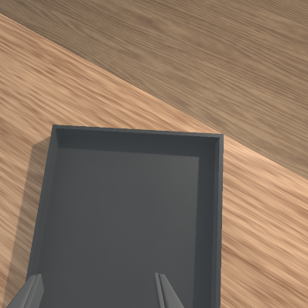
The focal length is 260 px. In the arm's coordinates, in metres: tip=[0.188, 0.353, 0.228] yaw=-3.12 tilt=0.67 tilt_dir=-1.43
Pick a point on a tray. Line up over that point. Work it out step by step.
Tray: at (117, 244)
Going straight down, the gripper lands at: (124, 260)
Error right in the image ≈ -0.007 m
Error up in the image ≈ 0.016 m
Image right, in the arm's axes = (cos(yaw), sin(yaw)) = (cos(-3.12), sin(-3.12)) = (-1.000, -0.022)
Image up, in the arm's axes = (-sin(yaw), cos(yaw)) = (0.022, -1.000)
Move = error right * image right + error up * image up = -0.007 * (-1.000, -0.022) + 0.016 * (0.022, -1.000) = (0.007, -0.016) m
Goal = tip + move = (0.188, 0.353) + (0.007, -0.016) = (0.195, 0.337) m
Distance to move = sqrt(0.007^2 + (-0.016)^2) = 0.017 m
Lined up before the move (within 0.02 m)? 0.017 < 0.02, so yes
